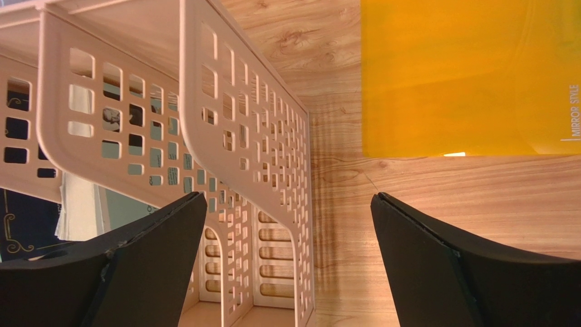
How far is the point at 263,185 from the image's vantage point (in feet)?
0.688

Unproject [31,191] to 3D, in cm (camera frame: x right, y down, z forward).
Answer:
(-18.3, 2.1, 20.7)

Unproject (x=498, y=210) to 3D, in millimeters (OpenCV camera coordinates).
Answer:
(236, 54, 323)

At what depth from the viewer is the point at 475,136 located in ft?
1.090

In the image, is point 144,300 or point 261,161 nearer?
point 144,300

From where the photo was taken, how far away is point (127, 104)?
192mm

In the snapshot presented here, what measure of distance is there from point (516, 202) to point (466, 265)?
32.8 centimetres

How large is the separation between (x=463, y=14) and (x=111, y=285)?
16.69 inches

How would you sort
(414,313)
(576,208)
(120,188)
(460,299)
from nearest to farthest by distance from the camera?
(460,299), (414,313), (120,188), (576,208)

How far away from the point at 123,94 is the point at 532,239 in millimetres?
412

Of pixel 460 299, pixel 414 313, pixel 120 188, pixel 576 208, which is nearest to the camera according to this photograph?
pixel 460 299

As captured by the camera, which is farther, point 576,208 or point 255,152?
point 576,208

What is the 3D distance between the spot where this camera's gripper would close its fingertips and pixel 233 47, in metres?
0.091

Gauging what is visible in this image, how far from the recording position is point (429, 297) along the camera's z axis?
0.088 m

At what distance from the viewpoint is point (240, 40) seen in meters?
0.180

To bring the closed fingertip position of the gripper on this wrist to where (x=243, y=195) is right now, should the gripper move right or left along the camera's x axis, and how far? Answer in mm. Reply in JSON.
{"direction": "left", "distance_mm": 25}

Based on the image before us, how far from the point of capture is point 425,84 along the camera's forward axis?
350 millimetres

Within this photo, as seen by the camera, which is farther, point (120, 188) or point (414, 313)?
point (120, 188)

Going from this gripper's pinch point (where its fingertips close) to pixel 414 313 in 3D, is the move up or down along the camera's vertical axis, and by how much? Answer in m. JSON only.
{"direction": "down", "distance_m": 0.034}

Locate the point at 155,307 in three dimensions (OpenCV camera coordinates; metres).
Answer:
(-0.044, 0.048, 0.096)

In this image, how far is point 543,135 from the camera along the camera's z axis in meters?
0.311

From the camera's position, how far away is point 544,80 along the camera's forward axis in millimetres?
316

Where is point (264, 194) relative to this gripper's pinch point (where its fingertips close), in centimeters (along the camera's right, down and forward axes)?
(-1.5, 0.5, 5.9)

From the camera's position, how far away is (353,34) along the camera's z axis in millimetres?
378

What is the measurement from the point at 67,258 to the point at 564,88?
0.436 metres

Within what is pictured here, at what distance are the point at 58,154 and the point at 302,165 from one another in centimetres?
23.0

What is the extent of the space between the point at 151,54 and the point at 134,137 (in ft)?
0.195
